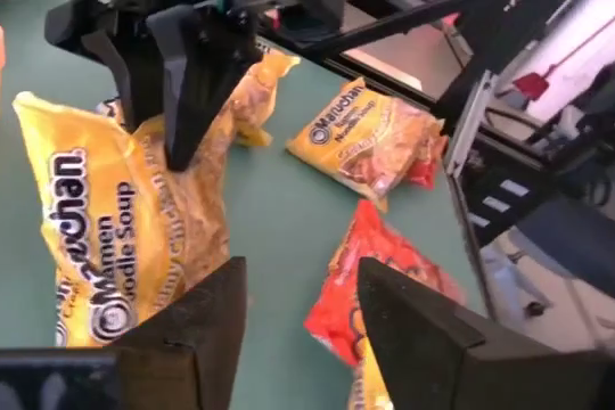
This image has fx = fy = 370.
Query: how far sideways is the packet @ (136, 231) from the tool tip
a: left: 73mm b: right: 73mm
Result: a
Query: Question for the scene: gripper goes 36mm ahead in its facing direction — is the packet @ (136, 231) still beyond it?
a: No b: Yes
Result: b
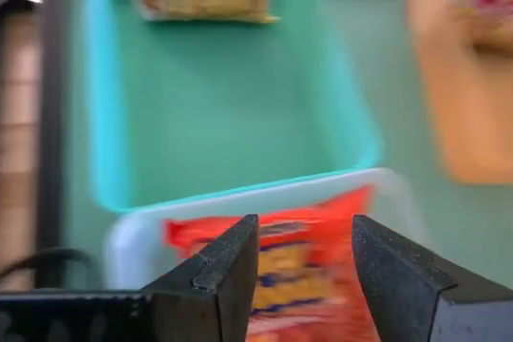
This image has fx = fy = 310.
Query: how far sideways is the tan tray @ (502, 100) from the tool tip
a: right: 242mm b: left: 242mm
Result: a
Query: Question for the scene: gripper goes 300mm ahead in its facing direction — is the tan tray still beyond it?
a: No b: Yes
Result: a
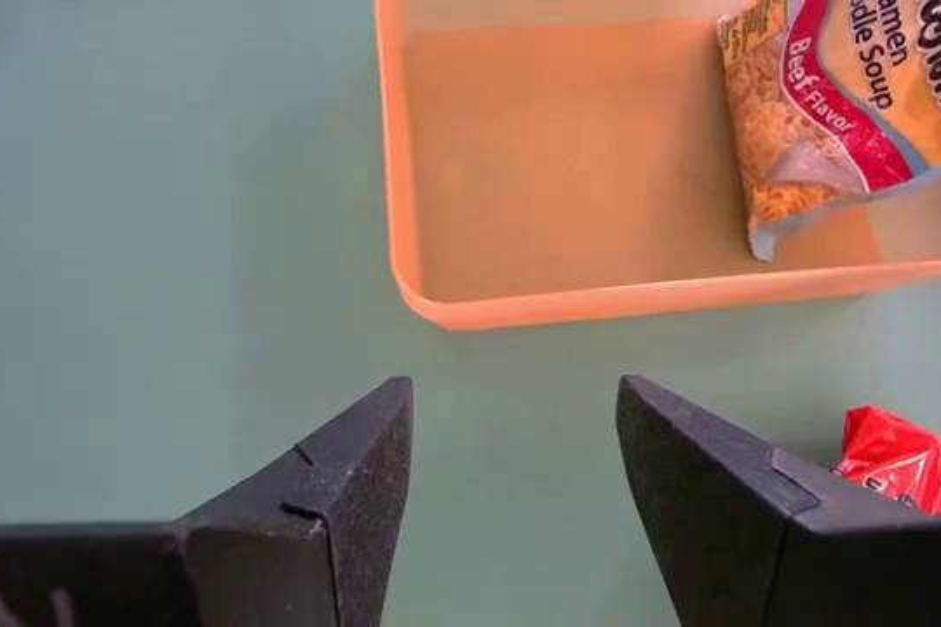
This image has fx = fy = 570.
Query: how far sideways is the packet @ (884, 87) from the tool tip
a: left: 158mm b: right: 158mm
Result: b
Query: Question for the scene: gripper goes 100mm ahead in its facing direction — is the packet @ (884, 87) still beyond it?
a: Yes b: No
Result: a
